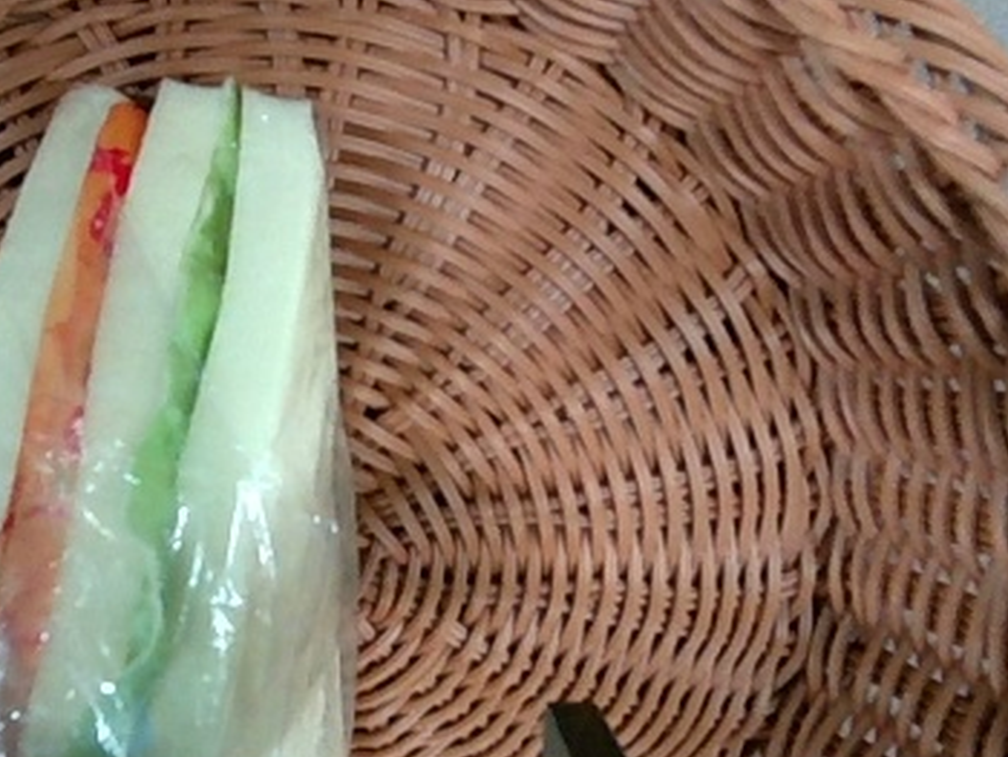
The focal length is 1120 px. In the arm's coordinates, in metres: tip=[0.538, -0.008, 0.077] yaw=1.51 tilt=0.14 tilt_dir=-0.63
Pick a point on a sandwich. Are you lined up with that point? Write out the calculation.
Sandwich: at (142, 508)
Going straight down, the gripper lands at: (299, 706)
Gap right in the image ≈ -0.020 m
Gap up in the image ≈ 0.034 m
Image right, in the arm's axes = (cos(yaw), sin(yaw)) = (cos(1.51), sin(1.51)) = (0.061, 0.998)
Image up, in the arm's axes = (-sin(yaw), cos(yaw)) = (-0.998, 0.061)
Move = gap right · image right + gap up · image up = -0.020 · (0.061, 0.998) + 0.034 · (-0.998, 0.061) = (-0.035, -0.018) m
Target = tip + move = (0.538, -0.008) + (-0.035, -0.018) = (0.503, -0.026) m
Distance to move = √((-0.035)² + (-0.018)²) = 0.039 m
Lined up (within 0.02 m)? 0.039 ≥ 0.02, so no
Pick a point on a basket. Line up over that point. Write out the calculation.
Basket: at (663, 217)
Going straight down, the gripper lands at: (299, 706)
Gap right in the image ≈ 0.058 m
Gap up in the image ≈ 0.063 m
Image right, in the arm's axes = (cos(yaw), sin(yaw)) = (cos(1.51), sin(1.51)) = (0.061, 0.998)
Image up, in the arm's axes = (-sin(yaw), cos(yaw)) = (-0.998, 0.061)
Move = gap right · image right + gap up · image up = 0.058 · (0.061, 0.998) + 0.063 · (-0.998, 0.061) = (-0.059, 0.062) m
Target = tip + move = (0.538, -0.008) + (-0.059, 0.062) = (0.479, 0.054) m
Distance to move = √((-0.059)² + 0.062²) = 0.086 m
Lined up already (within 0.02 m)? 0.086 ≥ 0.02, so no
